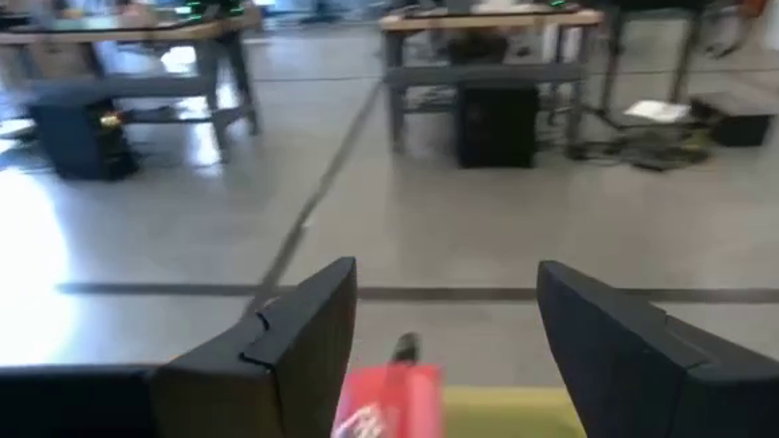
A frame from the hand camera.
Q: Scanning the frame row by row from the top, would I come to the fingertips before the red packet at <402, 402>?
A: Yes.
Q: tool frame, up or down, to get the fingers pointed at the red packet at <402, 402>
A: Down.
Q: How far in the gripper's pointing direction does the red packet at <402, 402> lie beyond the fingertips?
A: ~0.021 meters.
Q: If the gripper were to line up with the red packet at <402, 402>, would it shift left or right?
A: Left.
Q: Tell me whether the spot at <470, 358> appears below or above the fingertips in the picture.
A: Below.
